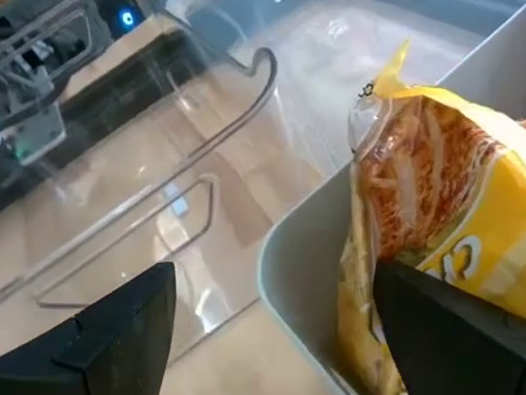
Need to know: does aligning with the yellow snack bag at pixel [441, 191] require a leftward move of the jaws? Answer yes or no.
no
